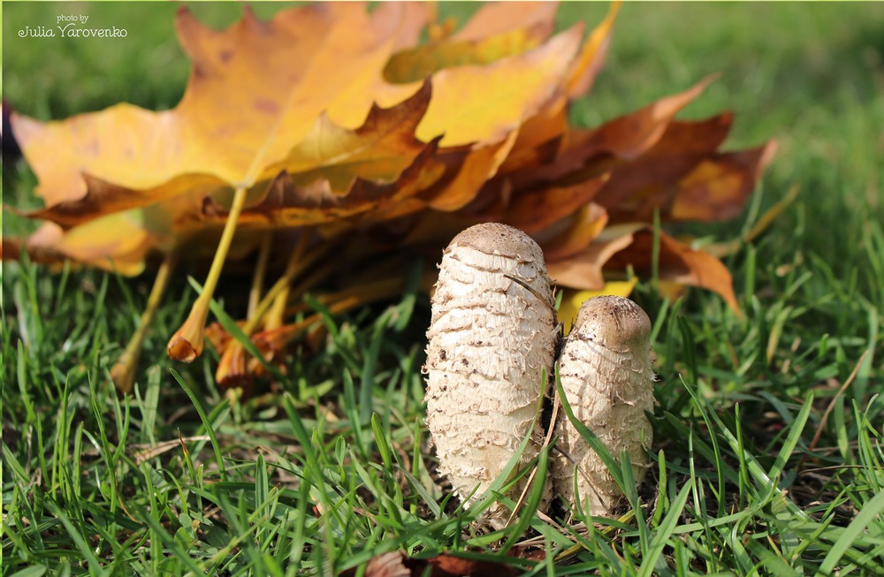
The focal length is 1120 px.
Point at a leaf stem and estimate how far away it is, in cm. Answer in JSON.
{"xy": [200, 309], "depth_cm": 40.1}
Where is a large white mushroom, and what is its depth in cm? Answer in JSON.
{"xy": [488, 358], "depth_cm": 35.1}
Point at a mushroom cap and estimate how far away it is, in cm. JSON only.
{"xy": [499, 242], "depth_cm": 35.3}
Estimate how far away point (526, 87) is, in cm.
46.0
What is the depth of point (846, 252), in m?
0.556
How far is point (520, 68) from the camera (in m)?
0.465
